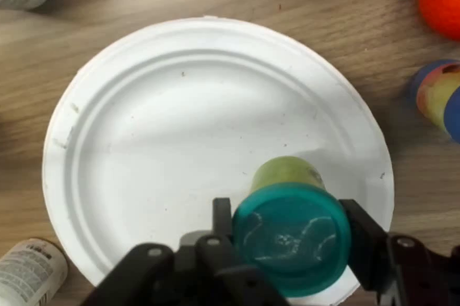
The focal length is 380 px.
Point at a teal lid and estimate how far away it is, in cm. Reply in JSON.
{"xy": [291, 231], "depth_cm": 15.9}
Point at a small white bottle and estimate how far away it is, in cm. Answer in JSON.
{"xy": [3, 300], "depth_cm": 23.8}
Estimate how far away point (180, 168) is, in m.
0.252
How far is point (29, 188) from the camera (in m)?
0.278
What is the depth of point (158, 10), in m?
0.219
